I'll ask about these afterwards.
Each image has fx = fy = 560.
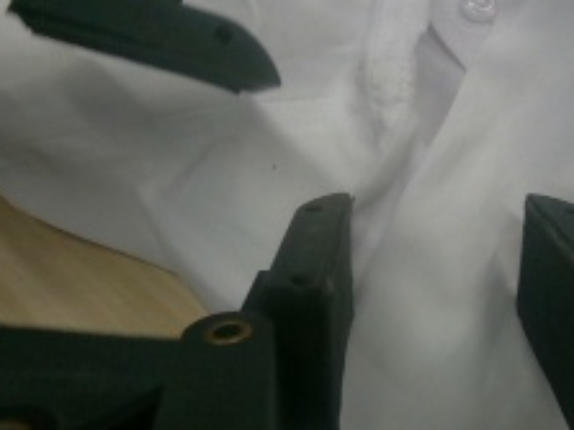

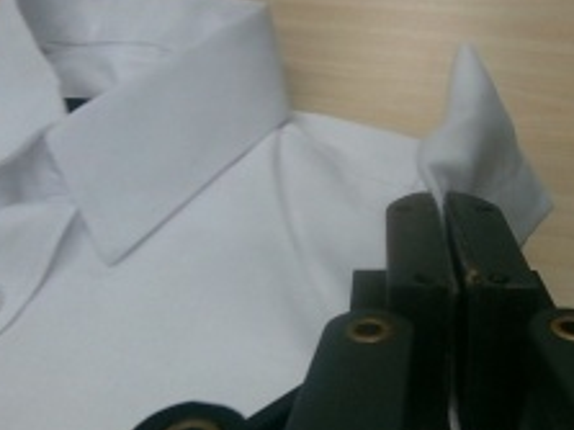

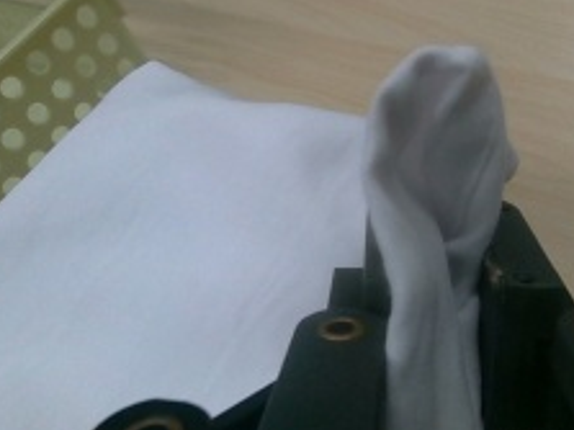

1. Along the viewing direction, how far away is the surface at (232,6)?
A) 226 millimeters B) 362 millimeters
B) 362 millimeters
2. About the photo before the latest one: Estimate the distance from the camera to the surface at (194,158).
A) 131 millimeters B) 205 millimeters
B) 205 millimeters
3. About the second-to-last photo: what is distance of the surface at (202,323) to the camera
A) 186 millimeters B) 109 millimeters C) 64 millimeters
A) 186 millimeters
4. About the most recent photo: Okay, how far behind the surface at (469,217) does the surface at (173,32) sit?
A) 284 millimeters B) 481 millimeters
A) 284 millimeters
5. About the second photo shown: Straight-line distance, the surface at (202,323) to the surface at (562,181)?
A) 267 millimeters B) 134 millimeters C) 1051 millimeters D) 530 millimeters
B) 134 millimeters
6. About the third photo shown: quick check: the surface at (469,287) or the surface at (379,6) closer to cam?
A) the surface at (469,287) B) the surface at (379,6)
A) the surface at (469,287)
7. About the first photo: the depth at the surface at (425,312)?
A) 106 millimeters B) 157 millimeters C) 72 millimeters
A) 106 millimeters
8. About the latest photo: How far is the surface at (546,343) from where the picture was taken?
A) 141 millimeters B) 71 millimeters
B) 71 millimeters
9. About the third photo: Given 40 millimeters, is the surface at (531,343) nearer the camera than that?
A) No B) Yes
A) No
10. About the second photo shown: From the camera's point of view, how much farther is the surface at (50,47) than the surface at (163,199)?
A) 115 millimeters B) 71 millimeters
B) 71 millimeters
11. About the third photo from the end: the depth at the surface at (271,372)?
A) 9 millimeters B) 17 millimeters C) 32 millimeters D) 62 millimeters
D) 62 millimeters
